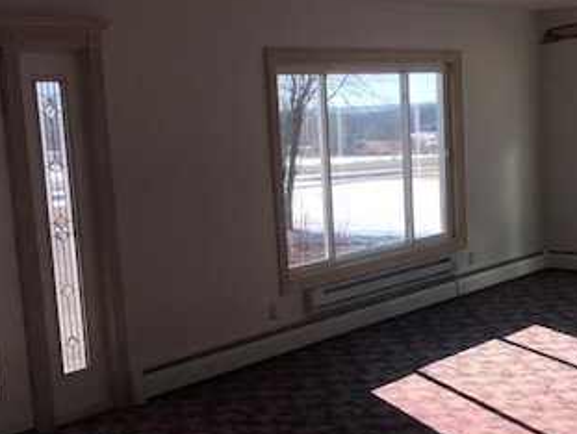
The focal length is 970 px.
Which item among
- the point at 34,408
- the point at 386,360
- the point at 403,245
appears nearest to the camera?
the point at 34,408

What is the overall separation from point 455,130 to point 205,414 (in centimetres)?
371

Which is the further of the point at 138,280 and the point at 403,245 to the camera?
the point at 403,245

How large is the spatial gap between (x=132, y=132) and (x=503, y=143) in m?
4.17

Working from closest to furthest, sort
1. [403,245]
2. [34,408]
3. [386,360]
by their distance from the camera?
1. [34,408]
2. [386,360]
3. [403,245]

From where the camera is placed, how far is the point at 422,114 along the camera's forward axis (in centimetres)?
786

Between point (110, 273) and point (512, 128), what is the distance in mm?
4612

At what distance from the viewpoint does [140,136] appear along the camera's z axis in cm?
564

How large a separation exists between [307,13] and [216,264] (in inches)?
72.5

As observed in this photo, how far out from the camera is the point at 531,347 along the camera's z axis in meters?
6.35

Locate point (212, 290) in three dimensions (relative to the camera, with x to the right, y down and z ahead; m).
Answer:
(-0.47, 0.46, 6.09)

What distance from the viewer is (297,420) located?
520 cm

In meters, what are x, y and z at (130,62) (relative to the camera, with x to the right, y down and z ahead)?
(-0.89, -0.87, 5.58)

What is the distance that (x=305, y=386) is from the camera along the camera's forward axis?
578 centimetres

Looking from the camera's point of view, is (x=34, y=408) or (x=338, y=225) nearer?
(x=34, y=408)

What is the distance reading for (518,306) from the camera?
760 cm

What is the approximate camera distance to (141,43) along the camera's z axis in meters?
5.63

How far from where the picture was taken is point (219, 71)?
238 inches

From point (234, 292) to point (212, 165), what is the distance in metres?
0.83

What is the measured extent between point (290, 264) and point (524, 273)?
10.1 ft

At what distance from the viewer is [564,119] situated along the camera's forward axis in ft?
29.6

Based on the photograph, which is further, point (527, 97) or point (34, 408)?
point (527, 97)

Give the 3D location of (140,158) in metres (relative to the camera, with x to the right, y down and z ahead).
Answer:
(-0.85, -0.33, 5.64)
